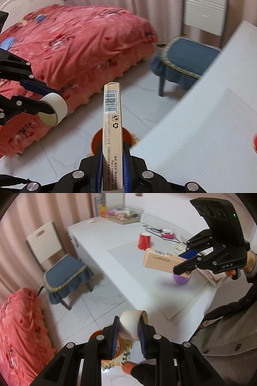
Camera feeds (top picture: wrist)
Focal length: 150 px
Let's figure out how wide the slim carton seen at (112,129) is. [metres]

0.016 metres

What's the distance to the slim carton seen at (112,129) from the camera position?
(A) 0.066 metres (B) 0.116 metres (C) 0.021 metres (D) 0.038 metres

(B)

